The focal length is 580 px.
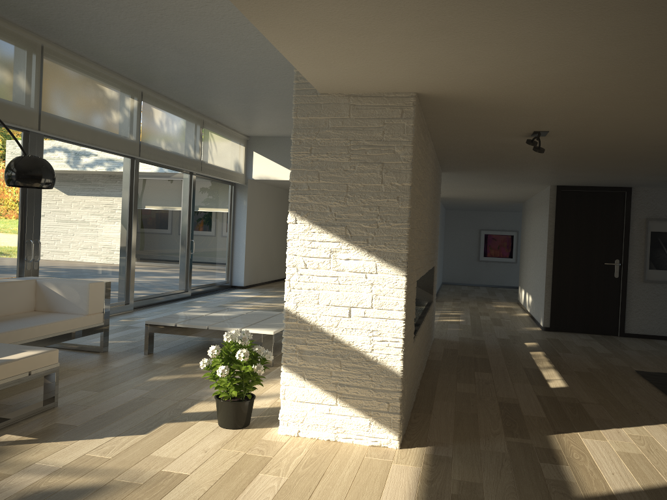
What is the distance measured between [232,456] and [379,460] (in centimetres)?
76

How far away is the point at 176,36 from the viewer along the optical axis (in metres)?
5.71

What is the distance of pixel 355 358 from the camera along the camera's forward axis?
321 cm

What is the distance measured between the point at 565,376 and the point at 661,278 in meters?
3.25

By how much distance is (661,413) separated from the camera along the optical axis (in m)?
4.10

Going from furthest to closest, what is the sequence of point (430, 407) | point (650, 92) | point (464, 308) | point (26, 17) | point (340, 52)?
point (464, 308)
point (26, 17)
point (430, 407)
point (650, 92)
point (340, 52)

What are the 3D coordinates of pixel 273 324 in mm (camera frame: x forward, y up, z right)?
(5352, -760, -552)

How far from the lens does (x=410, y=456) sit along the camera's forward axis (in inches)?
121

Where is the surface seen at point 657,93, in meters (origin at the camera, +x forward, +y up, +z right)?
(2.94, 0.76, 1.65)

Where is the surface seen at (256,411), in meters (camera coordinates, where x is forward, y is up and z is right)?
(3.73, -1.09, -0.50)

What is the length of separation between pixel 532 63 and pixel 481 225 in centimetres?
1273

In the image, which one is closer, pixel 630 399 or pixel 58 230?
pixel 630 399

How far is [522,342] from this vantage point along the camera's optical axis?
6.79 m

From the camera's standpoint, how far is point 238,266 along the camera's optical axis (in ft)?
38.0

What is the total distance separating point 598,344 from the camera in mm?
6851

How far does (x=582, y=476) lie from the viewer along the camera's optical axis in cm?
290

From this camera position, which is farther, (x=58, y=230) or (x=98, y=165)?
(x=98, y=165)

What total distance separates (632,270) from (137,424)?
21.4 ft

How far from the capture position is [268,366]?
4969 mm

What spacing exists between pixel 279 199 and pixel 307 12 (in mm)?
11490

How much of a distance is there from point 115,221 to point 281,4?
6049mm

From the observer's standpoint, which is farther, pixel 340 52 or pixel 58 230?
pixel 58 230

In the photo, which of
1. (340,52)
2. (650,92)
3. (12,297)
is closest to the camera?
(340,52)
